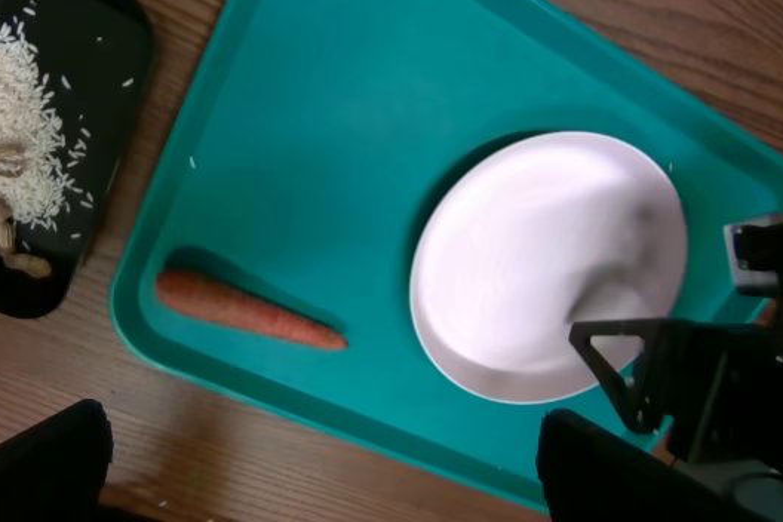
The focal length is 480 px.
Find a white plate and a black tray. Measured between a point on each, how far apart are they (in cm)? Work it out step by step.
White plate: pixel (553, 246), depth ~ 32.2 cm
Black tray: pixel (82, 15), depth ~ 25.9 cm
Difference in the image plane ~ 31.1 cm
Depth difference = 32.2 - 25.9 = 6.3 cm
Straight-line distance = sqrt(difference in the image plane**2 + depth difference**2) = sqrt(31.1**2 + 6.3**2) = 31.7 cm
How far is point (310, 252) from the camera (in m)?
0.311
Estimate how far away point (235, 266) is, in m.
0.310
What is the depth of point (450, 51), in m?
0.281
